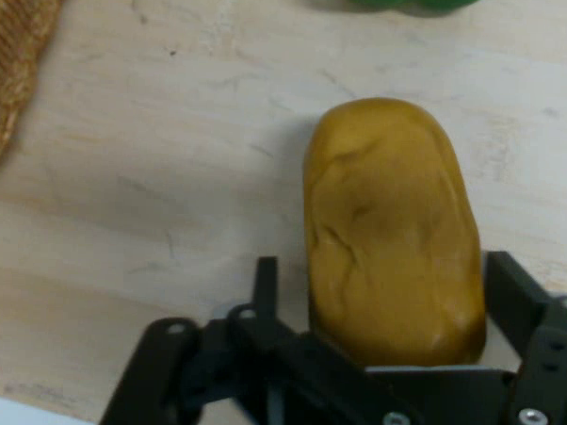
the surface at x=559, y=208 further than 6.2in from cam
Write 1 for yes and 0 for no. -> 1
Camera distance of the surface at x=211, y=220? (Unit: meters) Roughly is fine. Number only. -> 0.20
